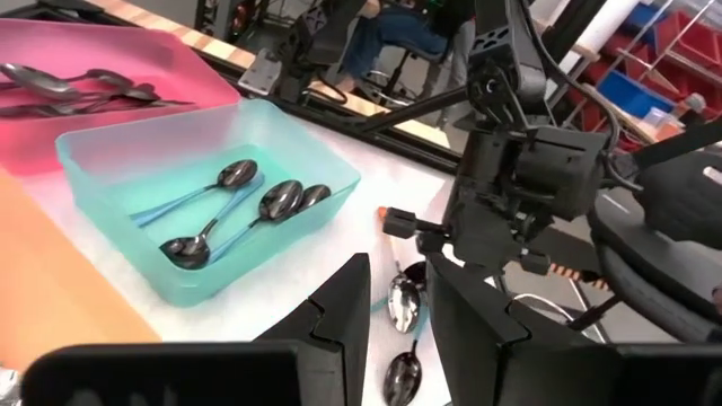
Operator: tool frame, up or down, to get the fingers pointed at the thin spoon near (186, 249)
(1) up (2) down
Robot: 2
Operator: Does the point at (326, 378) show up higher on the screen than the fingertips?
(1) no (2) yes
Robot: 1
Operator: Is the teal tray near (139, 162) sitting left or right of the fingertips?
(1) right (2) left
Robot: 2
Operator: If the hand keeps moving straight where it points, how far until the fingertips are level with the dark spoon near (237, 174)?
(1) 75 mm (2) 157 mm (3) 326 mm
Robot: 3
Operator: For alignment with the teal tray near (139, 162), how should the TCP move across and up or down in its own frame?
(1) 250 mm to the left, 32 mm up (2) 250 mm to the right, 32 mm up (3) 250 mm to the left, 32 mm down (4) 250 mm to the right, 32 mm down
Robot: 3
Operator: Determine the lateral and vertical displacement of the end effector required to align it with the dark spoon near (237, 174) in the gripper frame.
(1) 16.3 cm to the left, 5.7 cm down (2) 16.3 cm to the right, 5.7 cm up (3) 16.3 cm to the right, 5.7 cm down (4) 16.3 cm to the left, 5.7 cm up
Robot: 1
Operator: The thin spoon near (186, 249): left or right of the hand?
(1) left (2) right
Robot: 1
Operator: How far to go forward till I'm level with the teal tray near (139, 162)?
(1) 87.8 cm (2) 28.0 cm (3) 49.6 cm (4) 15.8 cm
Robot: 2
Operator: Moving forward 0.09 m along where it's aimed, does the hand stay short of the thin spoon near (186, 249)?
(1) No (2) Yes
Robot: 2
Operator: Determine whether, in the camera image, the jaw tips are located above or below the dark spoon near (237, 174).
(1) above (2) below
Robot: 2
